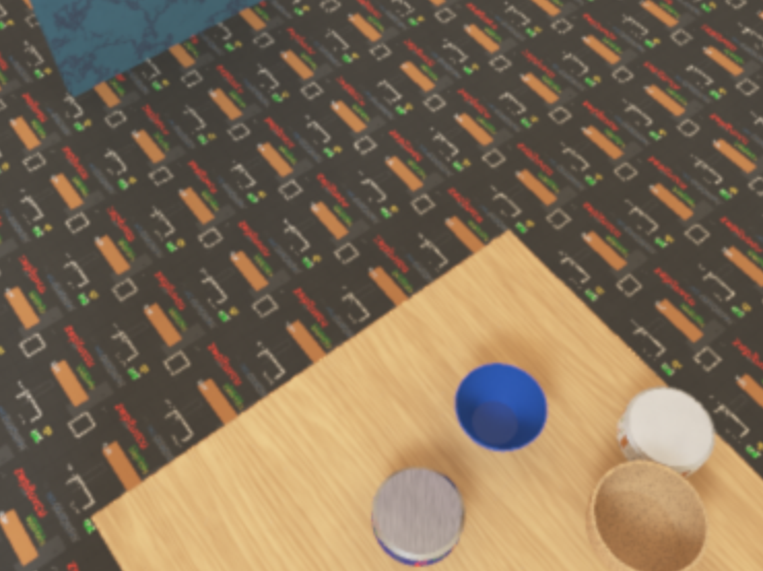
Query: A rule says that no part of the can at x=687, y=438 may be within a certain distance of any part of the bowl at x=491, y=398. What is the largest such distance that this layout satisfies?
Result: 77 mm
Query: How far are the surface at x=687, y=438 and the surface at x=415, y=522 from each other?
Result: 271 mm
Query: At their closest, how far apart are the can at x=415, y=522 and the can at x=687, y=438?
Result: 169 mm
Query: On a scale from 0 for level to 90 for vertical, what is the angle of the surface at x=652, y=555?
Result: 0 deg
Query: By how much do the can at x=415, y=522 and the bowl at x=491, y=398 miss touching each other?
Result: 40 mm
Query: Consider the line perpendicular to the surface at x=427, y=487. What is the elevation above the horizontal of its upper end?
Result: 90 deg
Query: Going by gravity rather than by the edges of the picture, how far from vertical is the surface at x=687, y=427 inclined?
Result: 90 deg
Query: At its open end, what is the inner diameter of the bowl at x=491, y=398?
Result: 85 mm
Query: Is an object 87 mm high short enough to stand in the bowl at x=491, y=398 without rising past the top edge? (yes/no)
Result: No
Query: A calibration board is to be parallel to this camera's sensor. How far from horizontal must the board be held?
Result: 29 deg
